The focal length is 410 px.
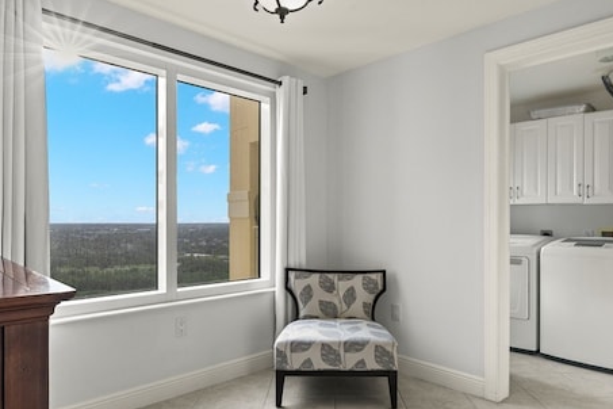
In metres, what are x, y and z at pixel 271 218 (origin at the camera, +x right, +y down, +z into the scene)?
(-0.28, 0.12, 3.31)

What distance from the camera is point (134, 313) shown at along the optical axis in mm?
2506

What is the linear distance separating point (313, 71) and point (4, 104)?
223 centimetres

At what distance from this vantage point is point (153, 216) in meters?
2.77

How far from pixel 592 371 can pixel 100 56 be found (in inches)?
161

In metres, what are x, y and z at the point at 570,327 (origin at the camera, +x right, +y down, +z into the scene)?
(2.15, 1.00, 3.20)

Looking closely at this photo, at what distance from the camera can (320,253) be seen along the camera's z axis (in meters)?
3.58

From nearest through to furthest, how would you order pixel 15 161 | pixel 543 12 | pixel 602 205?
pixel 15 161 < pixel 543 12 < pixel 602 205

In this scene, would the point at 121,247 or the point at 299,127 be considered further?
the point at 299,127

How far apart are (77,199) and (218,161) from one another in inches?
40.2

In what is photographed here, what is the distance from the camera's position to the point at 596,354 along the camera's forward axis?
3039 mm

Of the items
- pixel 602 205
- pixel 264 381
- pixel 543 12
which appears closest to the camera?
pixel 543 12

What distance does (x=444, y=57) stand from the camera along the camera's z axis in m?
2.88

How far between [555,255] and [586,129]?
46.4 inches

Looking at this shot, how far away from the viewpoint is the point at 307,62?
337cm

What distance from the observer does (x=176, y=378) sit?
2.65 m

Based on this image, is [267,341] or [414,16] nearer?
[414,16]

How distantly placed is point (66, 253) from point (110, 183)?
496 millimetres

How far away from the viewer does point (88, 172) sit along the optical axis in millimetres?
2583

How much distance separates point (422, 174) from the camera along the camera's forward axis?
9.84ft

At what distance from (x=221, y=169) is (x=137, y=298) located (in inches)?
44.9

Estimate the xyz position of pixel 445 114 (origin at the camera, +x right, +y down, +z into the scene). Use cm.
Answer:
(98, -63, 286)

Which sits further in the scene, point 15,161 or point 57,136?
point 57,136
